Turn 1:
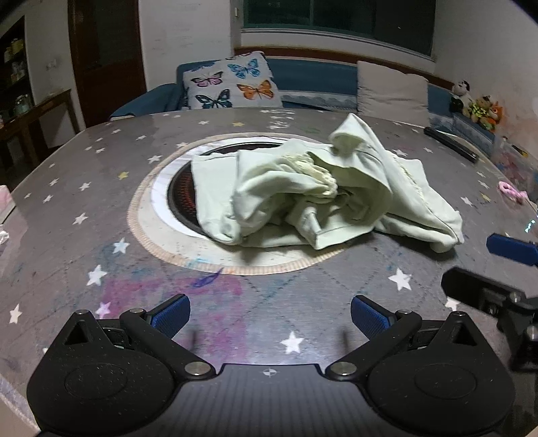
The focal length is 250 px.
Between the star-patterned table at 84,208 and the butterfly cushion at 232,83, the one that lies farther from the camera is the butterfly cushion.
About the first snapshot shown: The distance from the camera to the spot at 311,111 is 576 mm.
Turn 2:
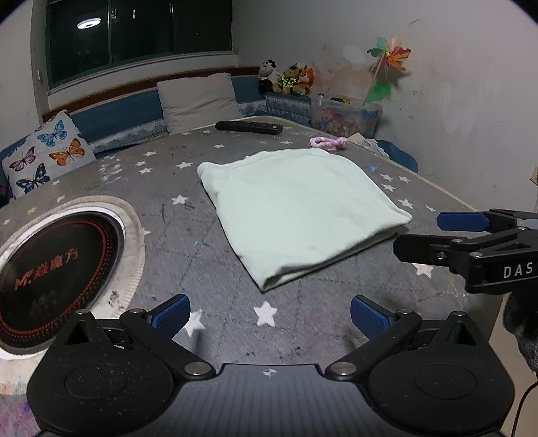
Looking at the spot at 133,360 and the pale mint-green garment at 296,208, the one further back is the pale mint-green garment at 296,208.
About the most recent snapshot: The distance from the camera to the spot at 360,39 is 1221 mm.
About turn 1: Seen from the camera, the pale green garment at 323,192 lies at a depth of 210 mm.
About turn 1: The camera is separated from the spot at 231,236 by 237 mm.
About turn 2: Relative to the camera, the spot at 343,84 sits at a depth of 1526 mm.
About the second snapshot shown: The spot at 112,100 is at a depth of 1327 mm.
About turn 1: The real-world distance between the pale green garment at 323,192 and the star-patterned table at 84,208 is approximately 335 mm.
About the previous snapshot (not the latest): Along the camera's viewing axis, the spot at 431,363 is 54 mm out.
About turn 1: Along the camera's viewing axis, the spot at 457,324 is 74 mm out.
